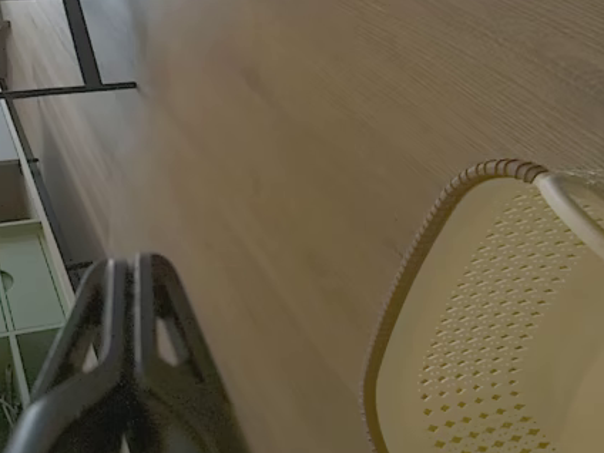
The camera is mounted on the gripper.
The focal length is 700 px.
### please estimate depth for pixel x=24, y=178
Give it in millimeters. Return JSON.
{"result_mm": 2170}

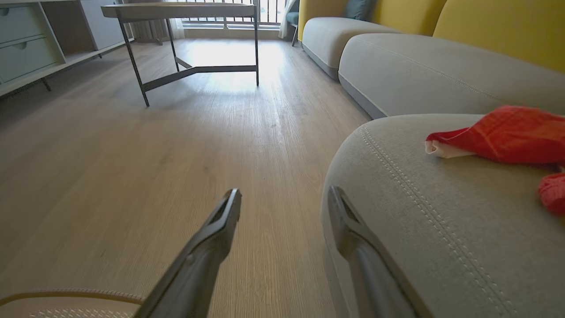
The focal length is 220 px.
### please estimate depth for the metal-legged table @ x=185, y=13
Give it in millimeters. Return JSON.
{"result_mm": 952}

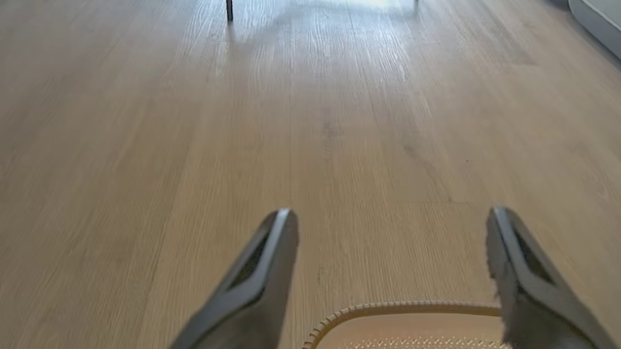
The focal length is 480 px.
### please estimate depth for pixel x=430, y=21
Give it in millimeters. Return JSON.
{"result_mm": 1500}

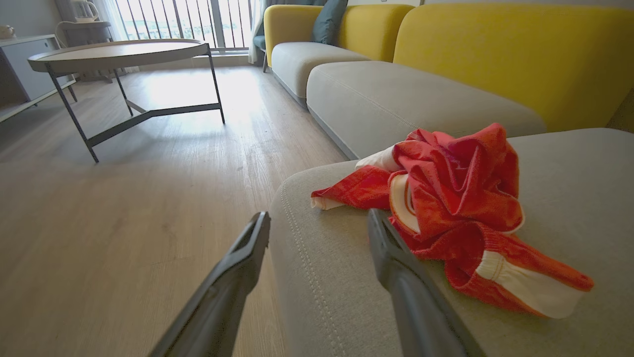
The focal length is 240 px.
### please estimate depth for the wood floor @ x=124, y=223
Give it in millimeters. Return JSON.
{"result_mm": 845}

